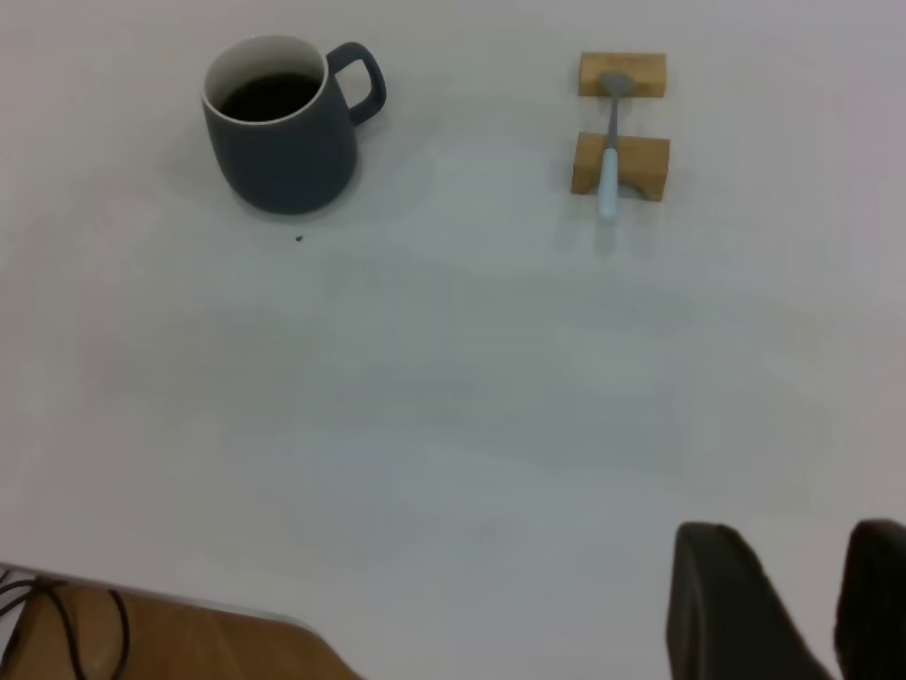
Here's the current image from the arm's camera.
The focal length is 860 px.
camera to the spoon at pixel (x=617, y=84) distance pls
The camera is 61.2 centimeters from the spoon at pixel (x=617, y=84).
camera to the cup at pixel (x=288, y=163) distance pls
The camera is 54.3 centimeters from the cup at pixel (x=288, y=163).
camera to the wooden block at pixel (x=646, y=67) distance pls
The camera is 61.4 centimeters from the wooden block at pixel (x=646, y=67).
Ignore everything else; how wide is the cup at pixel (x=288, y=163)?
Close to 9.9 centimeters.
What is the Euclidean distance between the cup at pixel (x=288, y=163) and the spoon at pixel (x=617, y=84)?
Somewhere around 24.1 centimeters.
